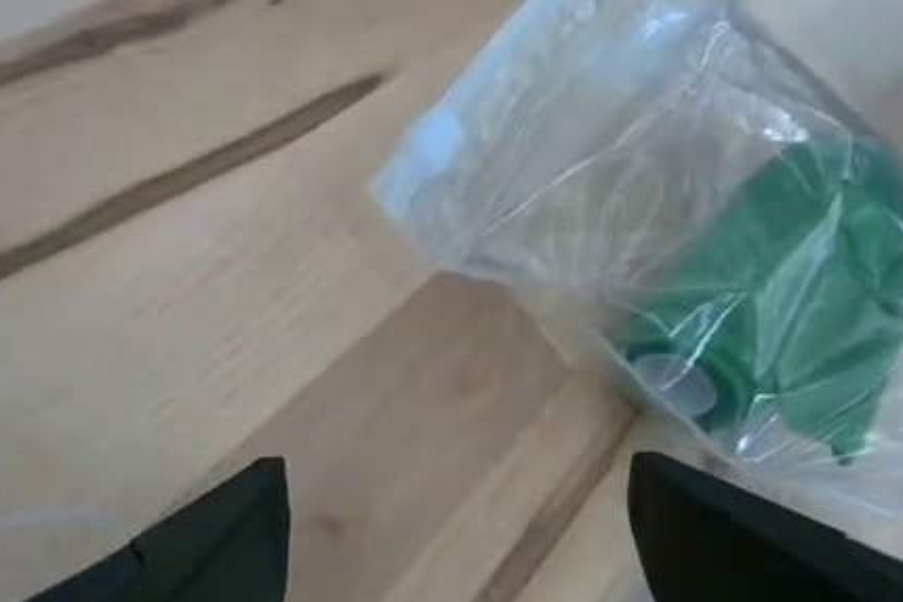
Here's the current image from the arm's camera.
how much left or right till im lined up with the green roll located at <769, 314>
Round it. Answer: Best guess: 0.08 m right.
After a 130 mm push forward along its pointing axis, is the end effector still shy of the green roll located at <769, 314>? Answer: Nope.
